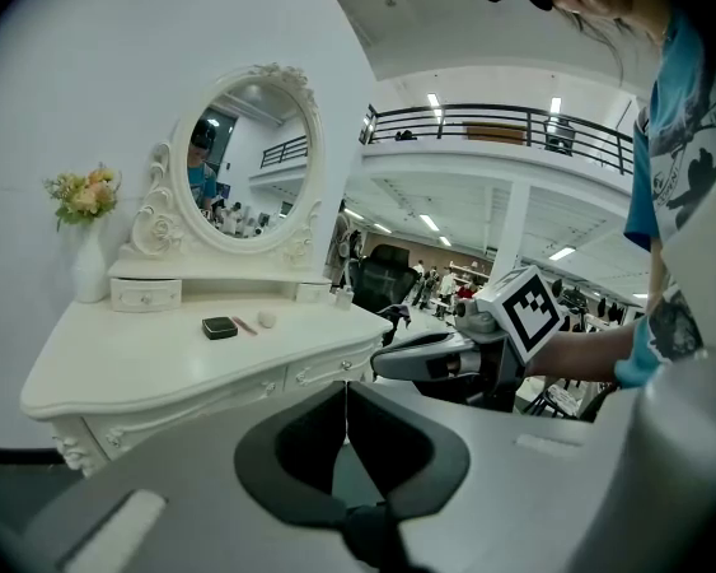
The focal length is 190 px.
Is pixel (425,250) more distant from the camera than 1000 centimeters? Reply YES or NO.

NO

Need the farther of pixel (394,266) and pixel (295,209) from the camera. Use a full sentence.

Of pixel (394,266) and pixel (295,209), the camera is farther from pixel (394,266).

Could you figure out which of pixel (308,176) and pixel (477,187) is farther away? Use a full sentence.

In terms of distance to the camera, between pixel (308,176) and pixel (477,187) the larger belongs to pixel (477,187).

